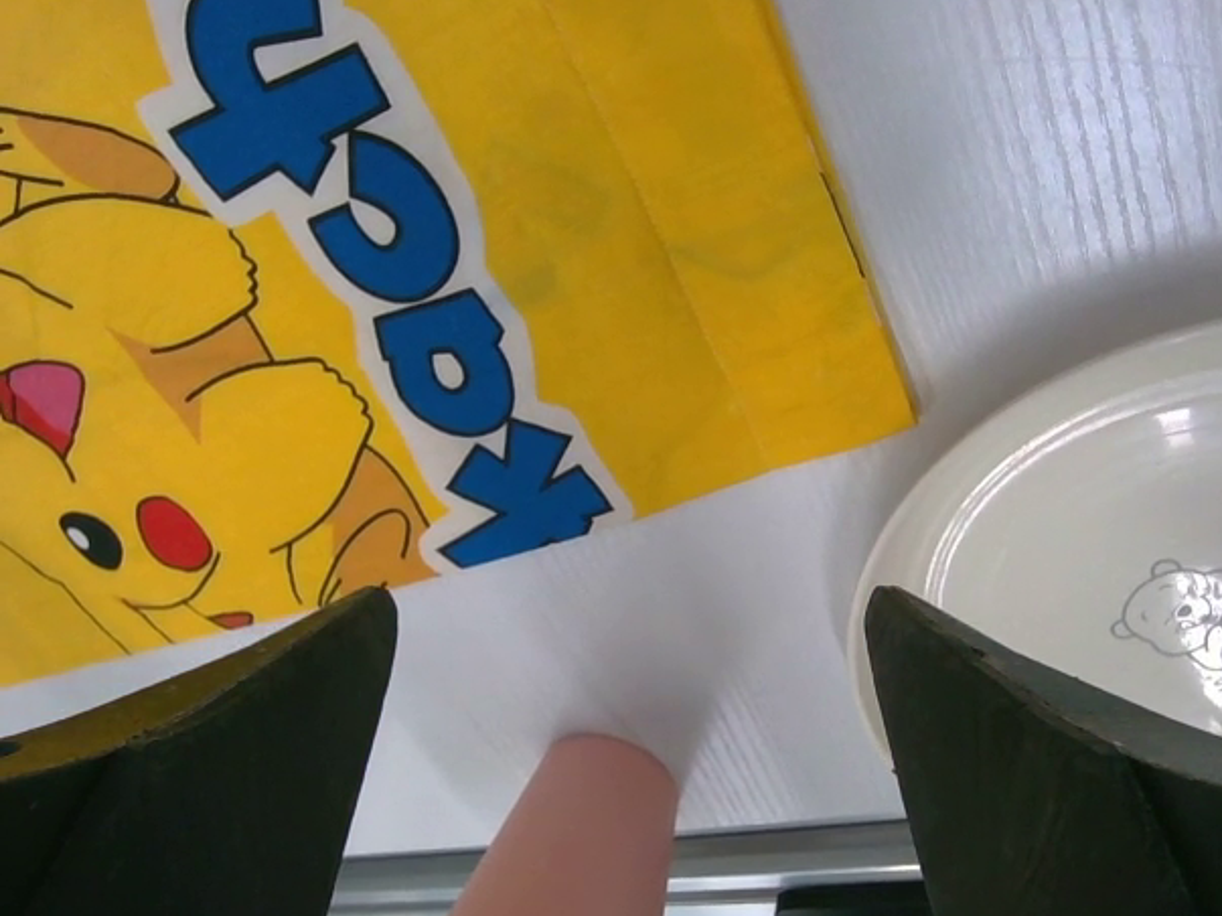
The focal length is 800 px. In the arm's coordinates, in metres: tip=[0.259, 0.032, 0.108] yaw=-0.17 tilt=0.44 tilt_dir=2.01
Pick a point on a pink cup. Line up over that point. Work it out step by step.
Pink cup: pixel (570, 852)
Where the gripper would land: (719, 403)
Gap right in the picture ≈ -0.035 m
Gap up in the picture ≈ -0.154 m
Picture right, in the arm's axes = (cos(yaw), sin(yaw)) = (cos(-0.17), sin(-0.17)) = (0.986, -0.169)
Picture up, in the arm's axes = (-sin(yaw), cos(yaw)) = (0.169, 0.986)
Move = gap right * picture right + gap up * picture up = -0.035 * (0.986, -0.169) + (-0.154) * (0.169, 0.986) = (-0.061, -0.146) m
Target = tip + move = (0.259, 0.032) + (-0.061, -0.146) = (0.198, -0.114) m
Length of the move = sqrt((-0.061)^2 + (-0.146)^2) = 0.158 m
Lined up before the move (within 0.02 m)? 0.158 >= 0.02, so no
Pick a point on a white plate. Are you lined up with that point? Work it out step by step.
White plate: pixel (1135, 568)
Where the gripper would land: (719, 403)
Gap right in the picture ≈ 0.121 m
Gap up in the picture ≈ -0.036 m
Picture right, in the arm's axes = (cos(yaw), sin(yaw)) = (cos(-0.17), sin(-0.17)) = (0.986, -0.169)
Picture up, in the arm's axes = (-sin(yaw), cos(yaw)) = (0.169, 0.986)
Move = gap right * picture right + gap up * picture up = 0.121 * (0.986, -0.169) + (-0.036) * (0.169, 0.986) = (0.113, -0.056) m
Target = tip + move = (0.259, 0.032) + (0.113, -0.056) = (0.372, -0.024) m
Length of the move = sqrt(0.113^2 + (-0.056)^2) = 0.126 m
Lined up (within 0.02 m)? 0.126 >= 0.02, so no
